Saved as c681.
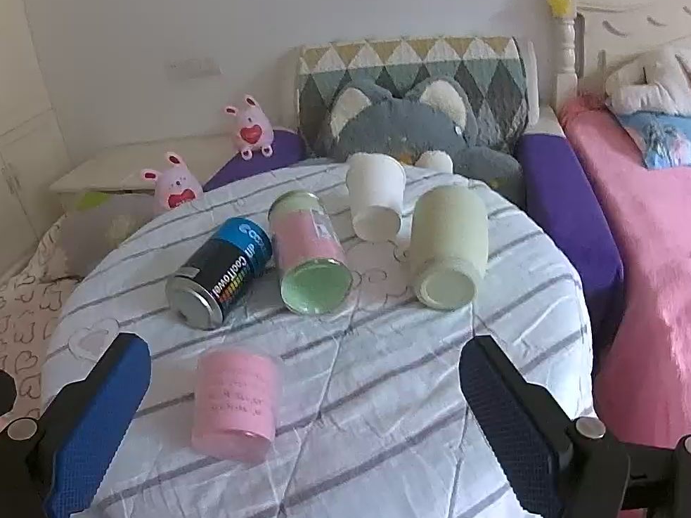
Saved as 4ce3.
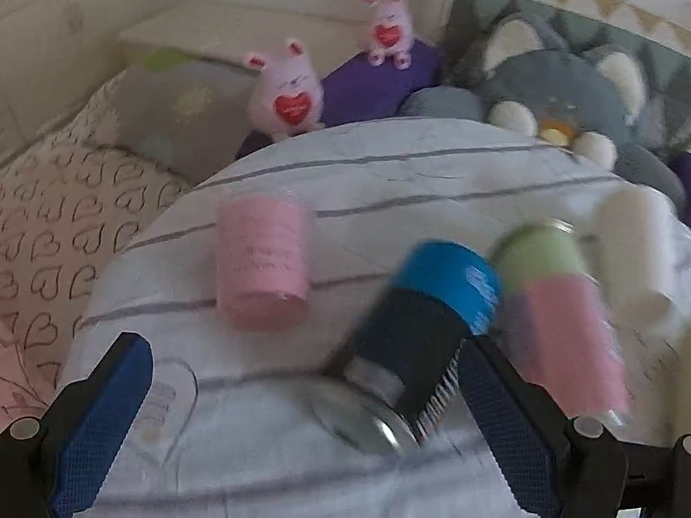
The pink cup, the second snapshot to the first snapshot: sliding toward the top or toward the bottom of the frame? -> toward the bottom
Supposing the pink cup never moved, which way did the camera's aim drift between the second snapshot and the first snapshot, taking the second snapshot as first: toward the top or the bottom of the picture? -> the top
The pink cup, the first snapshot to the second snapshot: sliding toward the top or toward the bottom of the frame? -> toward the top
